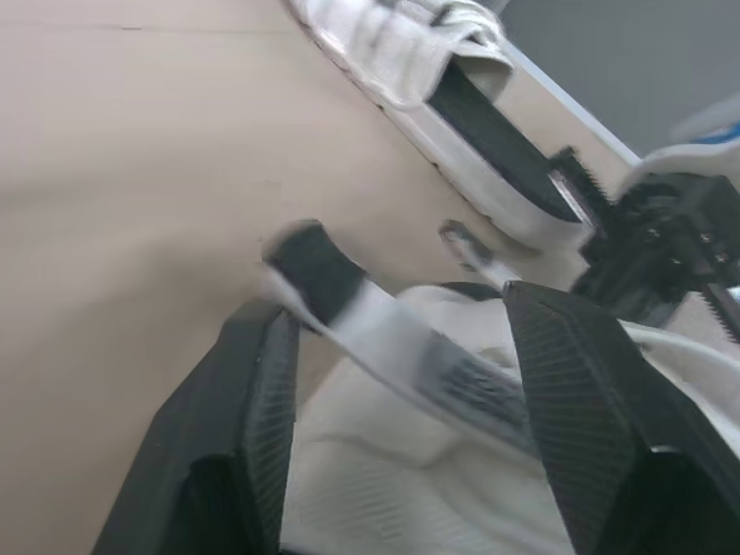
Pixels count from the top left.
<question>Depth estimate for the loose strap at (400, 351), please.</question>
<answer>Approx. 3.9 in.</answer>
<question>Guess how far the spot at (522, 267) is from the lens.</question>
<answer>Approx. 11.4 in.</answer>
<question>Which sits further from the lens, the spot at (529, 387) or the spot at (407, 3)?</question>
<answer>The spot at (407, 3).</answer>
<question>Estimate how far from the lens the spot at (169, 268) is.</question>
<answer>Approx. 6.1 in.</answer>
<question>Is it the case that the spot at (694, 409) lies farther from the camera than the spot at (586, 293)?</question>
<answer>Nope.</answer>
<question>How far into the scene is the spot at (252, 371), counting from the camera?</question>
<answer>Approx. 2.7 in.</answer>
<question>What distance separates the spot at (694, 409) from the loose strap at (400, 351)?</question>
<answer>Approx. 2.0 in.</answer>
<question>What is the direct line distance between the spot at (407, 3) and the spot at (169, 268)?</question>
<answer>Approx. 9.1 in.</answer>
